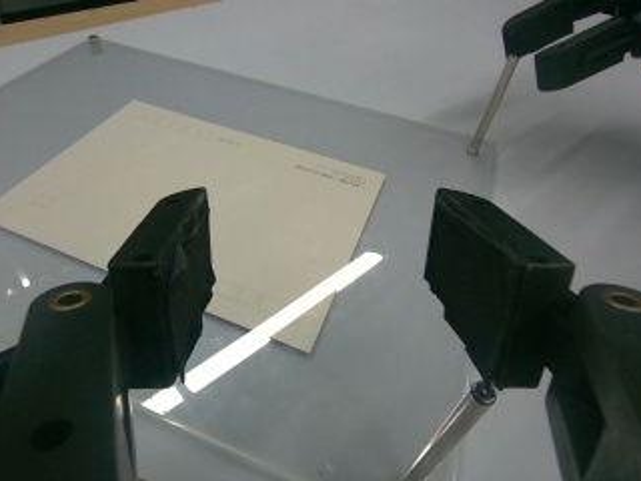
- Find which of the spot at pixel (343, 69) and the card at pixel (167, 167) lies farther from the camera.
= spot at pixel (343, 69)
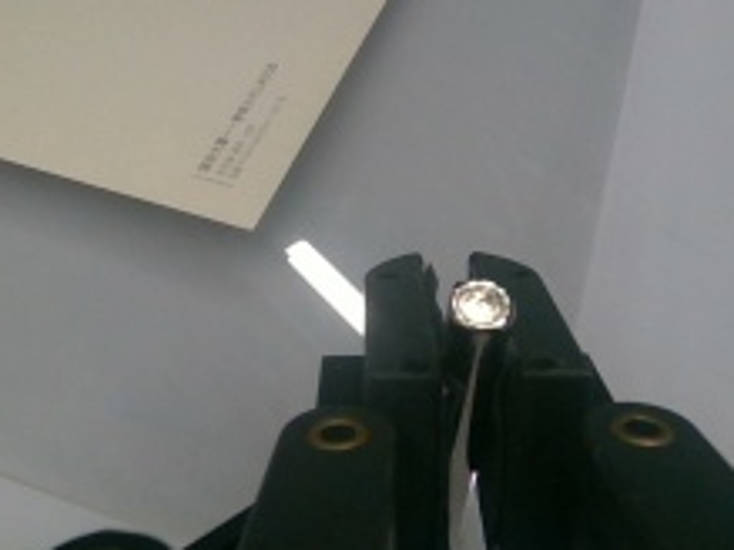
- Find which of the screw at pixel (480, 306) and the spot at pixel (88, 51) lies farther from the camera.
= spot at pixel (88, 51)
